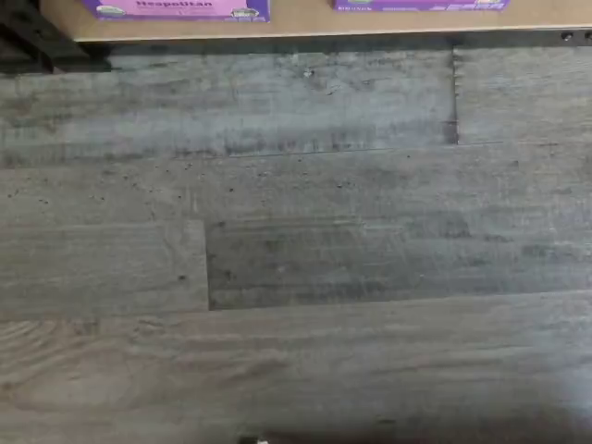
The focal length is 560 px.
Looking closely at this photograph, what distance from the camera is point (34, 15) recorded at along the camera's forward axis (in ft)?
1.296

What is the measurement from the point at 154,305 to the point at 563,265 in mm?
382

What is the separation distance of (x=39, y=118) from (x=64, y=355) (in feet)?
0.724

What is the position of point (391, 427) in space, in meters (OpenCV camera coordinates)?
(0.081, 0.181, 0.518)

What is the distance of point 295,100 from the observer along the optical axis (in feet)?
1.717

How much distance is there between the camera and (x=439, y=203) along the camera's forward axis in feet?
1.712

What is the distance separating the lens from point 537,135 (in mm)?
524

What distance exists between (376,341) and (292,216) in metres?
0.140

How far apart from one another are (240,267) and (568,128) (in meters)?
0.333

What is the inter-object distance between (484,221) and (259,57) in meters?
0.260

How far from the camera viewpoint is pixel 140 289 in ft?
1.706

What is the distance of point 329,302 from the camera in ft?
1.706

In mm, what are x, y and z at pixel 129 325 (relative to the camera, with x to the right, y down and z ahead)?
(-161, 86, 520)

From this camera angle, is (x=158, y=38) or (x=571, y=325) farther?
(x=571, y=325)

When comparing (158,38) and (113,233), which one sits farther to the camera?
(113,233)

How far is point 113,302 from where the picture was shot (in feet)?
1.705

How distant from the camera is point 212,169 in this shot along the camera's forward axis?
1.711 ft

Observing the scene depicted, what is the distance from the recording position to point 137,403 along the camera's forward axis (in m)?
0.518

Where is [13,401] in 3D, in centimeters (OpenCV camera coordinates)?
(-26.8, 15.7, 51.7)

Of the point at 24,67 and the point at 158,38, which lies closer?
the point at 158,38

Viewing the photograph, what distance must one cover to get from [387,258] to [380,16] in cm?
21.1
